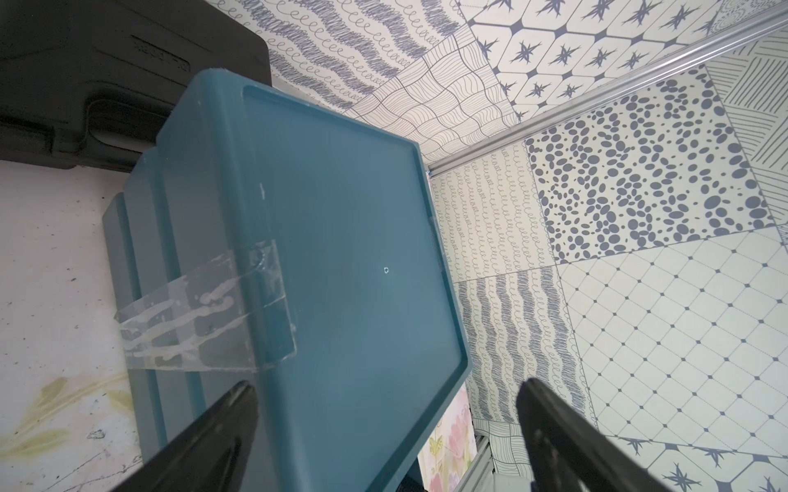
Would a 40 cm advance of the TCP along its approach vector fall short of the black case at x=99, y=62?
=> No
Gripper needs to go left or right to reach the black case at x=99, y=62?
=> left
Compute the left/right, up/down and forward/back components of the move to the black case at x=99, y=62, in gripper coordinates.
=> Left 22.4 cm; up 10.6 cm; forward 18.7 cm
